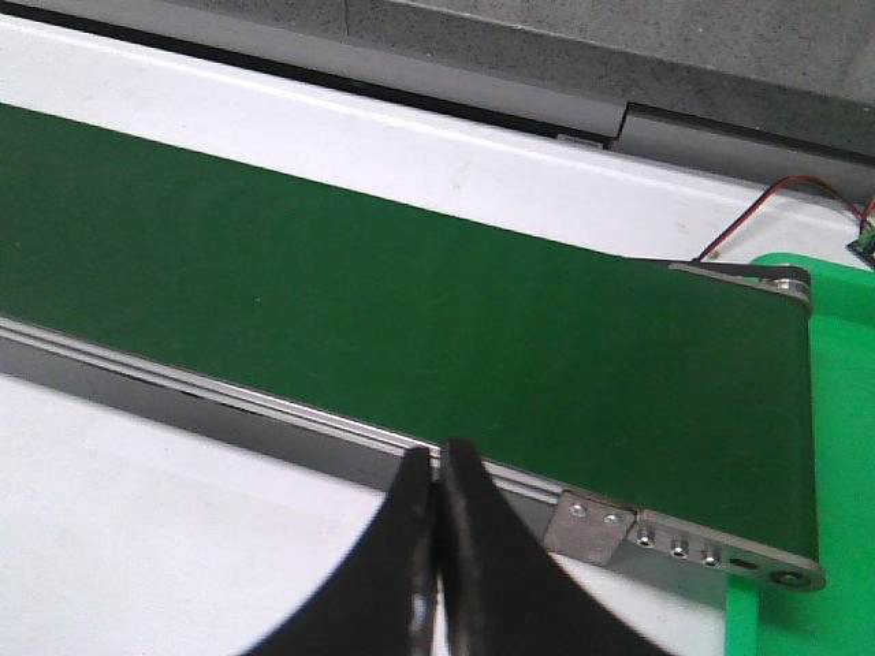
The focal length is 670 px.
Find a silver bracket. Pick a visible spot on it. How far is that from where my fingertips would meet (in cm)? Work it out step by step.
Where the fingertips would meet: pixel (446, 495), depth: about 11.7 cm
Silver bracket: pixel (588, 529), depth: about 31.2 cm
Forward = object depth - fingertip depth = 31.2 - 11.7 = 19.5 cm
Right of the fingertips: about 6.7 cm
Down from the fingertips: about 6.8 cm
Distance = sqrt(forward^2 + right^2 + down^2) = sqrt(19.5^2 + 6.7^2 + 6.8^2) = 21.7 cm
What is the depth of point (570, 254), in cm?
36.4
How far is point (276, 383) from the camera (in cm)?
31.8
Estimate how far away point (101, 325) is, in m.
0.34
